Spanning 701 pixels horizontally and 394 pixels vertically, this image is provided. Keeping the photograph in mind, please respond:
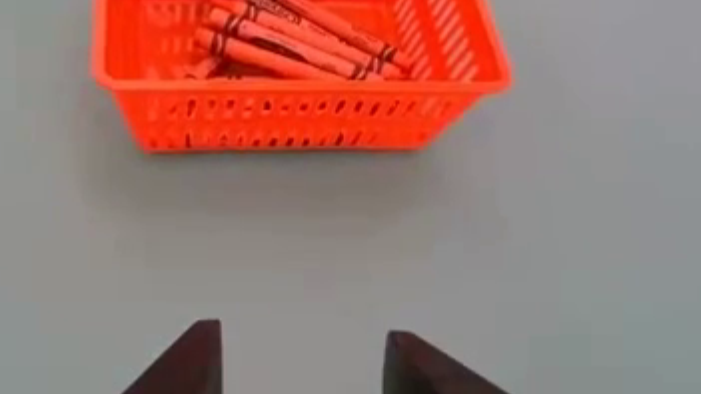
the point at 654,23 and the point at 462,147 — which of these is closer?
the point at 462,147

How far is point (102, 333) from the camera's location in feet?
0.718

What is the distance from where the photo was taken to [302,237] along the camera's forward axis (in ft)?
0.852

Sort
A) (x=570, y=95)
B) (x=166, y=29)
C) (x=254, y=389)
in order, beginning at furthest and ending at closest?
(x=570, y=95) → (x=166, y=29) → (x=254, y=389)

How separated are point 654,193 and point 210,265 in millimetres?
202

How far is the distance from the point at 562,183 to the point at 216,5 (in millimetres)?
172

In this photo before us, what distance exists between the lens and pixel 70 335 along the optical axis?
0.707ft

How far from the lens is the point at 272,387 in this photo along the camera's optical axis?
22.5 cm

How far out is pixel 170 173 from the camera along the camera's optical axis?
26.0 cm

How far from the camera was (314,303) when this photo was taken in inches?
9.69

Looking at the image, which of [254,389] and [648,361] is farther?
[648,361]

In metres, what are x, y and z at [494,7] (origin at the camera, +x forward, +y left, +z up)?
(0.357, -0.071, 0.096)

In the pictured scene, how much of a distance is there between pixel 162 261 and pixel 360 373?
0.278 feet

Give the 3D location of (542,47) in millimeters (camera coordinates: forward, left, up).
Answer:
(349, -93, 74)

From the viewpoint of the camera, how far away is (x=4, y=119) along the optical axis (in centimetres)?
25.3

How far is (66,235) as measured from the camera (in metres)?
0.234

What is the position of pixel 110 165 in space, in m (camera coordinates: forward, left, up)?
(0.255, 0.097, 0.013)

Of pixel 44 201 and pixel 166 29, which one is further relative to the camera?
pixel 166 29

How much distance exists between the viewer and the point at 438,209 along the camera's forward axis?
282 mm

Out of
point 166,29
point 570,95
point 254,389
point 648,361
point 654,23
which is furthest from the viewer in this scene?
point 654,23

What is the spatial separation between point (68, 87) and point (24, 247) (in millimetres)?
78

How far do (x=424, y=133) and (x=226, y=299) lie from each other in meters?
0.107

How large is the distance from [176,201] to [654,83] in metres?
0.245
